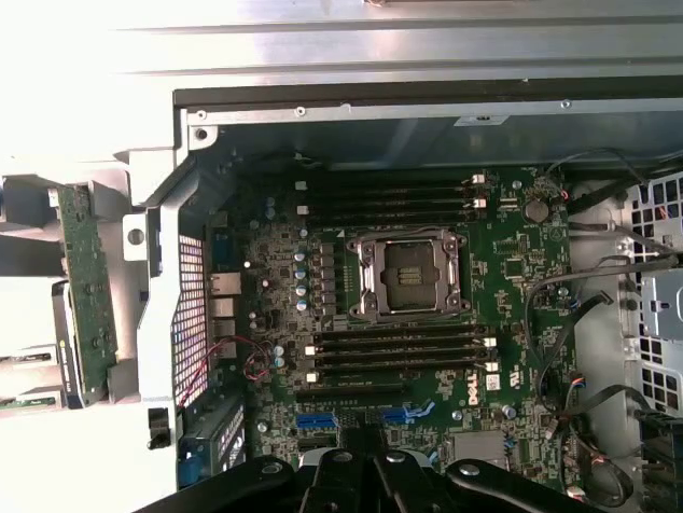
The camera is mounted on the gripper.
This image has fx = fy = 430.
[request] Depth reading at the CPU socket seen at (410,275), in cm?
[reply] Around 36.2 centimetres.
[request] How far does the CPU socket seen at (410,275) sit from the motherboard seen at (513,269), in cm?
[reply] Around 9.0 centimetres.
[request] The motherboard seen at (513,269) is how far from the camera, in cm?
[reply] Around 36.8 centimetres.
[request] How far back from the lens is the ram seen at (35,357), in cm?
[reply] Around 34.4 centimetres.
